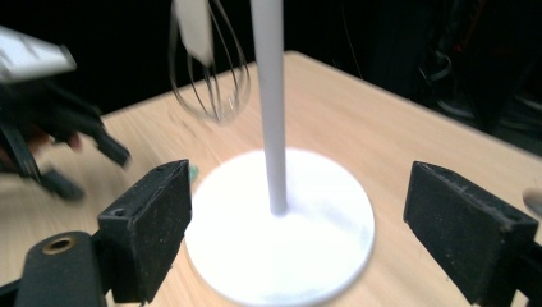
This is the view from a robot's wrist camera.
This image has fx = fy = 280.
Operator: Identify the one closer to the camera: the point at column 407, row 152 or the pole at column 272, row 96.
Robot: The pole at column 272, row 96.
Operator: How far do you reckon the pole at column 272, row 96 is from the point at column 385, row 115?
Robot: 31.8 cm.
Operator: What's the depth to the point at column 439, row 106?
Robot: 164.5 cm.
